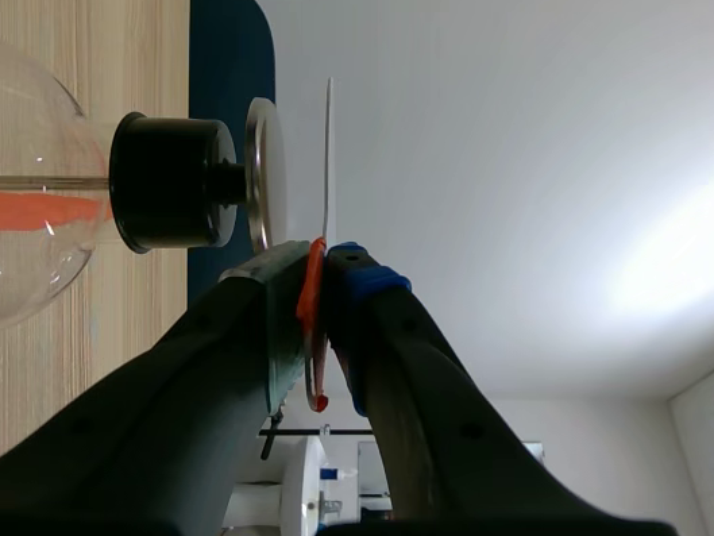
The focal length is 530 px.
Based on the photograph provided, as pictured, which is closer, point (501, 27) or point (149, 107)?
point (149, 107)

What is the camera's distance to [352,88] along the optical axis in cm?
111.2

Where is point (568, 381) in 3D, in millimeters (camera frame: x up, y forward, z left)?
(-504, 2331, -941)

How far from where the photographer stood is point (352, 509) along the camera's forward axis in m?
2.362

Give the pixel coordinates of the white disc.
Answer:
[330, 155]

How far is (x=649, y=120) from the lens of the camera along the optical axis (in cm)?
115.4

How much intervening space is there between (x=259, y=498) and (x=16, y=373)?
6.901 feet

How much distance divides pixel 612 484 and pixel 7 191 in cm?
270.3

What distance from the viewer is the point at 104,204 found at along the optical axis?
0.137m

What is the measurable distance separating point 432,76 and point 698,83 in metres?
0.565

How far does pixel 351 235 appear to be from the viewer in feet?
4.953

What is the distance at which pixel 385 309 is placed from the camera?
0.096 m

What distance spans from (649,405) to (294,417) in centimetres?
169.2

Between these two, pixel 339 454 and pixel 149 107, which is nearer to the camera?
pixel 149 107

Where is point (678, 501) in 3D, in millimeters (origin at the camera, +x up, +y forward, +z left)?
(-1025, 2287, -1408)

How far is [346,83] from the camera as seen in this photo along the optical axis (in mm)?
1103

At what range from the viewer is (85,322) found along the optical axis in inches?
13.59

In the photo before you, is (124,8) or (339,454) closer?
(124,8)
